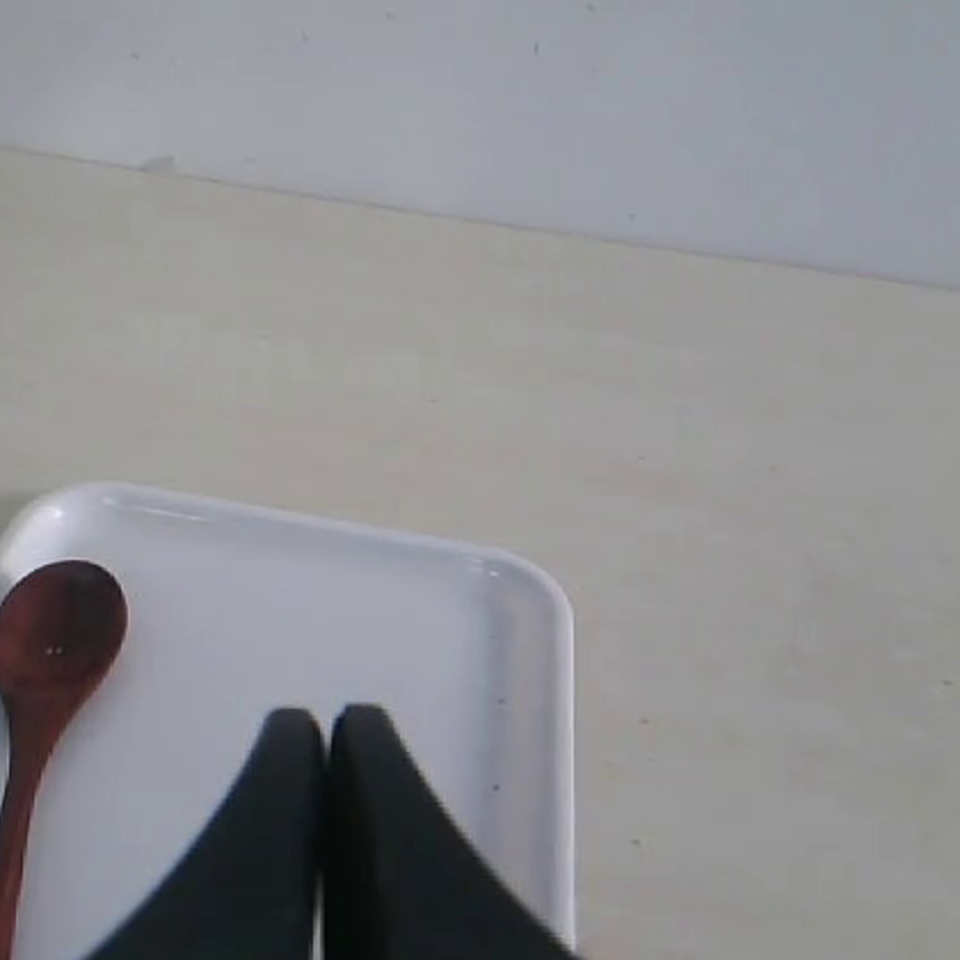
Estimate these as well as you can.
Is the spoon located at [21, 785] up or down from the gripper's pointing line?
down
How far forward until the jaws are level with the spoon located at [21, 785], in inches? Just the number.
6.9
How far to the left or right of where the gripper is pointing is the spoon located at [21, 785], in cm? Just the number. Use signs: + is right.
-8.9
